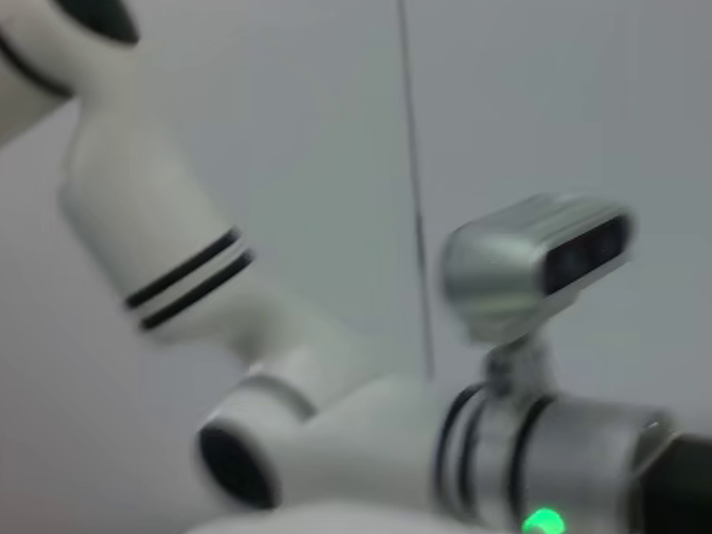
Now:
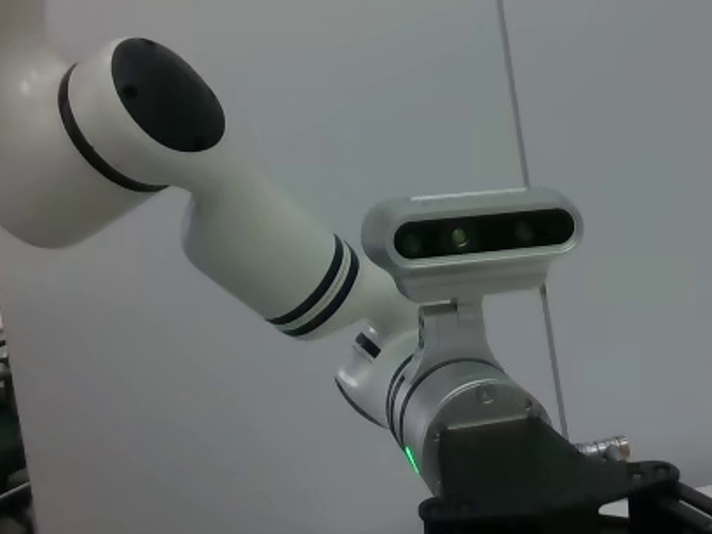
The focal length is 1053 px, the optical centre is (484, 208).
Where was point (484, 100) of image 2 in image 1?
[377, 73]
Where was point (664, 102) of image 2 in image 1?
[554, 91]
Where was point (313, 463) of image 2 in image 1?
[172, 428]
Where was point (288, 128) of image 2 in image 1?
[173, 83]
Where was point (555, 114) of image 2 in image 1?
[447, 93]
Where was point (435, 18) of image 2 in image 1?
out of view
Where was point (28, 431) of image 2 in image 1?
out of view
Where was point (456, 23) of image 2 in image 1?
out of view
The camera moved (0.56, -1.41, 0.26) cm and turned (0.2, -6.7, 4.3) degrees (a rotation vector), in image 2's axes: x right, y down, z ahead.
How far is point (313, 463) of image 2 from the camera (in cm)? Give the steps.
In image 1: (172, 428)
Lens distortion: small
Corrected for the turn = (172, 428) rotated by (-0.2, 6.7, -4.3) degrees = (319, 444)
Disparity in y = 444 - 463 = -19 px
Pixels from centre = 444 - 208 = 236 px
Depth = (focal length × move down - pixels from centre × move ahead) / disparity = (1053 × (-1.41) - 236 × 0.26) / (-19) = (-1484.73 - 61.36) / (-19) = -1546.09 / (-19) = 81.4 cm
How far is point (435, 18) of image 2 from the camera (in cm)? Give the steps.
In image 1: out of view, so can't triangulate
Depth by eye ≈ 81.9 cm
